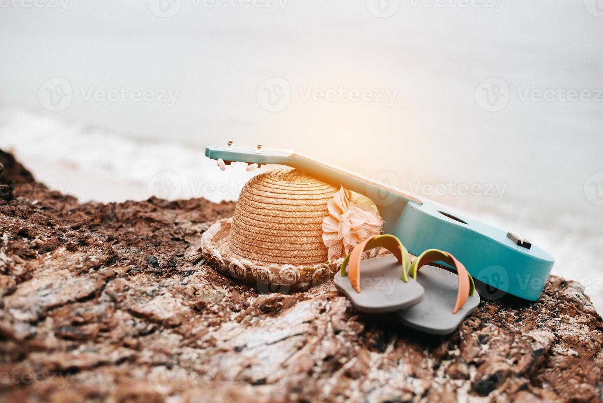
> What's the z-distance of pixel (523, 263) from the camera, in mm? Don't use digits.
Seven hundred eighty-five millimetres
> Less than 500 millimetres between the lens and the flip flop seen at (378, 278)? Answer yes or no.
No
> Is the blue ukulele more distant from the camera than 2000 millimetres? Answer yes or no.
No
> Taking depth into account, what's the distance between pixel (498, 282) and the blue ukulele seen at (422, 224), in mm? Don't use digits.
One hundred thirty-three millimetres
> What distance separates the ukulele neck seen at (360, 186) from the camera, in mm? Don't use digits.
Eight hundred sixty-five millimetres
> What's the distance to the hat brim from the camera position, in mm? Don't use digits.
Seven hundred eighty-six millimetres
> distance camera pixel (276, 209)
Report lengths in mm. Don't use digits.
Eight hundred seventeen millimetres
> distance from camera to the ukulele fretboard, in mm? Don't use digits.
Eight hundred seventy millimetres
